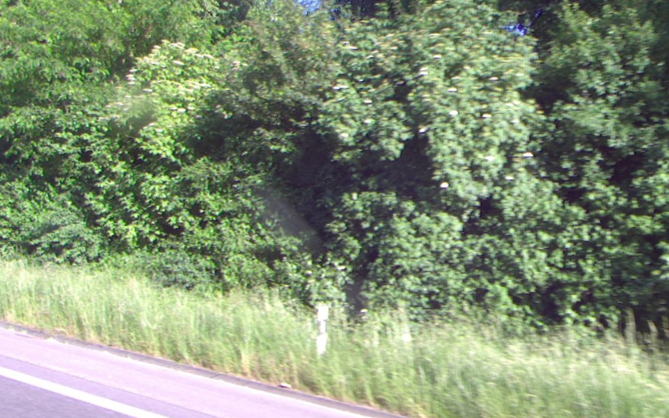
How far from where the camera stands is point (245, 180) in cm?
1637

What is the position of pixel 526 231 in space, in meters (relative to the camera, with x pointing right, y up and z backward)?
(3.44, -0.35, -12.01)

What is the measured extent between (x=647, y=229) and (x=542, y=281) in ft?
6.32

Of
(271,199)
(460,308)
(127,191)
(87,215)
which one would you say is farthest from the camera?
(87,215)

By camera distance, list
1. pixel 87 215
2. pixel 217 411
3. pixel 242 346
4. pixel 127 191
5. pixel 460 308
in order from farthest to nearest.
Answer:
pixel 87 215
pixel 127 191
pixel 460 308
pixel 242 346
pixel 217 411

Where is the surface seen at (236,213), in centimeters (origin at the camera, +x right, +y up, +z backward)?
(-225, -13, -1670)

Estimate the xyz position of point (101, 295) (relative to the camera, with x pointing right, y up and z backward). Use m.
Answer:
(-4.89, -1.82, -15.32)

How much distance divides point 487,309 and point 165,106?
9616mm

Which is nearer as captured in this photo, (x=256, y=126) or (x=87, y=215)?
(x=256, y=126)

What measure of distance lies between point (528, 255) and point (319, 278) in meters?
5.83

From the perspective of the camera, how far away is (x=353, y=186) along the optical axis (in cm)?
1426

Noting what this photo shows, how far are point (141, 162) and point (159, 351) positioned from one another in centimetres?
873

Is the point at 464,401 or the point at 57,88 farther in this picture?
the point at 57,88

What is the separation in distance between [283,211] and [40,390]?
8.03 m

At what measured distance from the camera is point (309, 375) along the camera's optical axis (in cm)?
1019

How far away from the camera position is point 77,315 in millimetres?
14308

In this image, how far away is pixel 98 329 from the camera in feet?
45.2

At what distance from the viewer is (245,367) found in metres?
10.9

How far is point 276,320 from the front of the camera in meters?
12.2

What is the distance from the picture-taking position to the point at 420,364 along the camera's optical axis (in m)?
9.59

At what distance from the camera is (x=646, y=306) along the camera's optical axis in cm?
1029

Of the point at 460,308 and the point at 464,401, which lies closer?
the point at 464,401

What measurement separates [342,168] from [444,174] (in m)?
3.73
